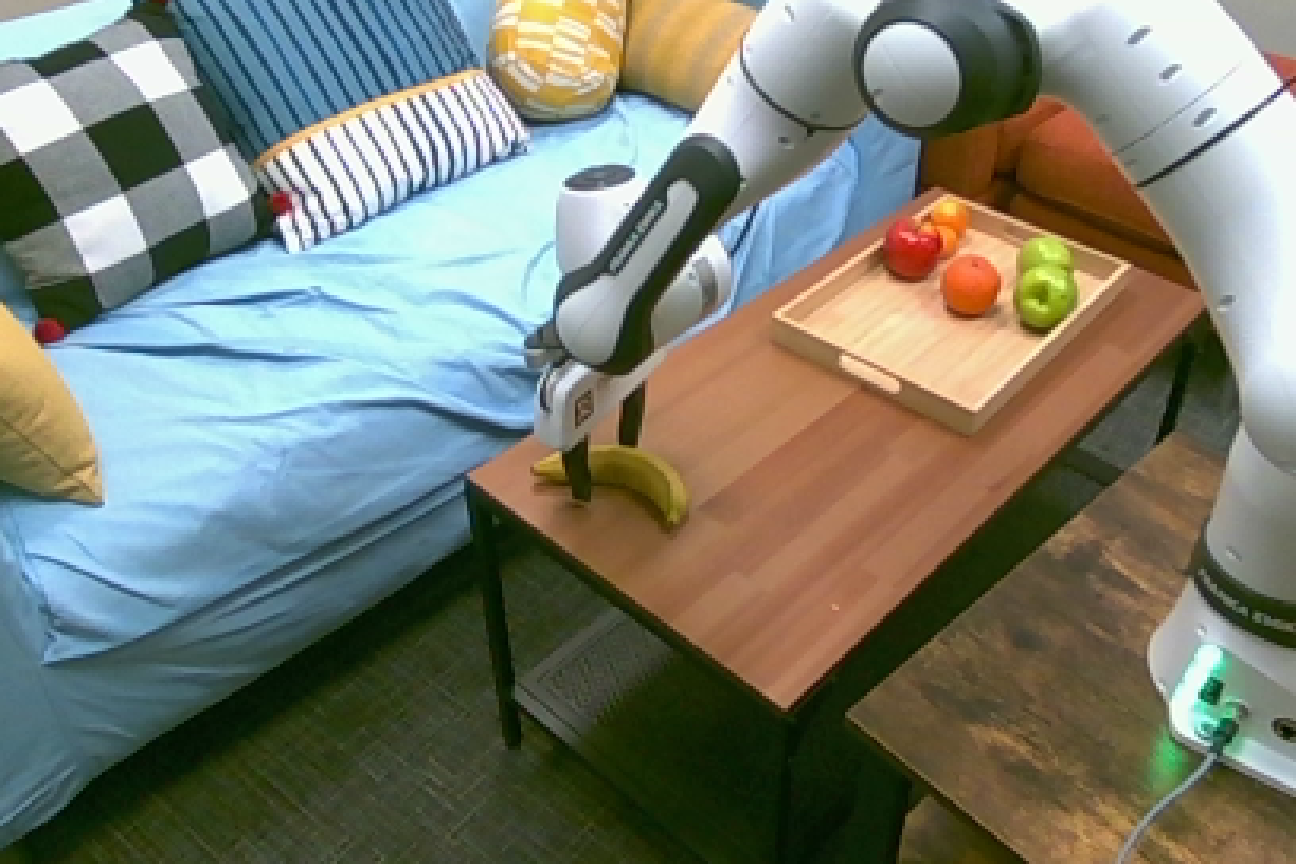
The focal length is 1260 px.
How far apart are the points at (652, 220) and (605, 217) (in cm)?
14.6
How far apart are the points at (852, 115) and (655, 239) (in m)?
0.185
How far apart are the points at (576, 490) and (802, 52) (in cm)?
57.3
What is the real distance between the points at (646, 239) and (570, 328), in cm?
11.8
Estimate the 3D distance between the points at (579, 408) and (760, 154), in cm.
36.6
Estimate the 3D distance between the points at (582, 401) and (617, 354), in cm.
16.8
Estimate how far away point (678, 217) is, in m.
0.995
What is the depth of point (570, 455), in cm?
127.2
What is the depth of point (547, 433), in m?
1.208
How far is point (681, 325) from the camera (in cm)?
110.7
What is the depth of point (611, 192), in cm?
113.7
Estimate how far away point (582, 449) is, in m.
1.259
